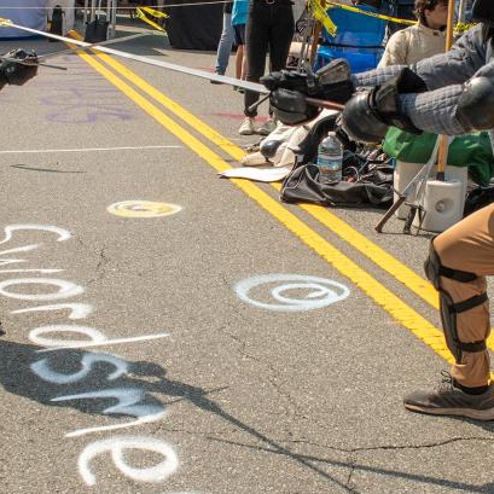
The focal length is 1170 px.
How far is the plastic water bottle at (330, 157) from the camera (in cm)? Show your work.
Endpoints: (331, 131), (328, 183)
Actual size ≈ 35.7 cm
Apparent size = √((331 - 328)² + (183 - 131)²) = 52 px
Depth = focal length · actual size / apparent size = 1170 · 35.7 / 52 = 803.2 cm
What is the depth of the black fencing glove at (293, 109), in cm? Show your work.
Endpoints: (268, 97), (320, 112)
Actual size ≈ 18.7 cm
Apparent size = √((320 - 268)² + (112 - 97)²) = 54 px
Depth = focal length · actual size / apparent size = 1170 · 18.7 / 54 = 405.2 cm
